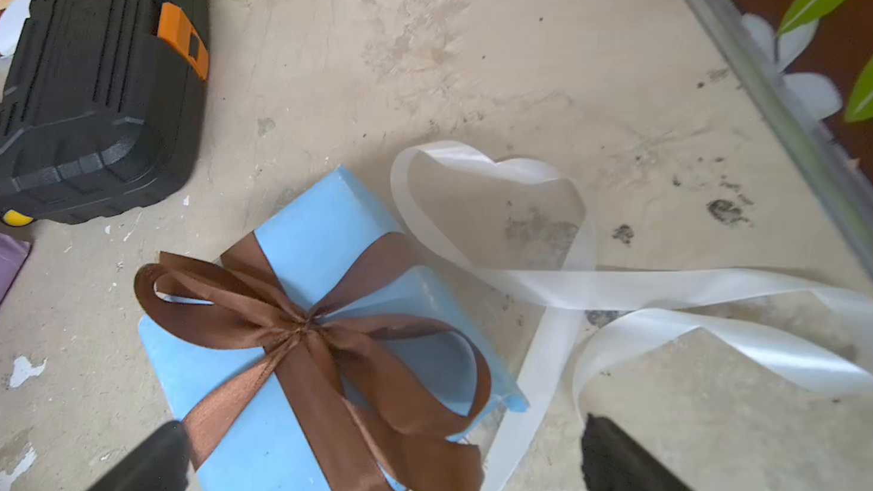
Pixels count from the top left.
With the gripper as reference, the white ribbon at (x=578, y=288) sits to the right.
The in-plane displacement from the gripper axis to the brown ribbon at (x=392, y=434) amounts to 3 mm to the right and 58 mm down.
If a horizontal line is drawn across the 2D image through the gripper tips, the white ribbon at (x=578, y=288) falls above it.
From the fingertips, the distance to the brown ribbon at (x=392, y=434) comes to 74 mm.
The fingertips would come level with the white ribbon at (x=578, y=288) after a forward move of 137 mm.
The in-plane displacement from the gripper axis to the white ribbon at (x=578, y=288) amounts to 116 mm to the right and 58 mm down.
